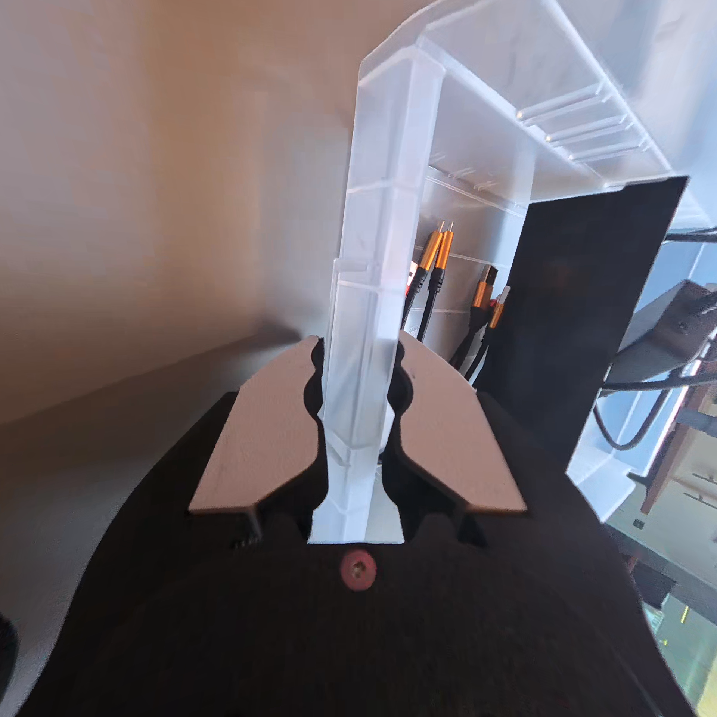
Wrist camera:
Operator: Is the point at 458,219 or the point at 675,618 the nearer one? Tell me briefly.
Robot: It's the point at 458,219.
Operator: Give an estimate of the distance between the point at 683,134 and the point at 577,407. Give it in metres. Tell me briefly.
Robot: It's about 0.130 meters.
Operator: Report the depth value at the point at 476,371. Give it in metres. Tell me briefly.
Robot: The camera is 0.238 meters from the point at 476,371.
Operator: If you stretched a string from the point at 360,453 straight to the point at 476,371, how long would it be in metres? Tell me briefly.
Robot: Estimated: 0.152 meters.
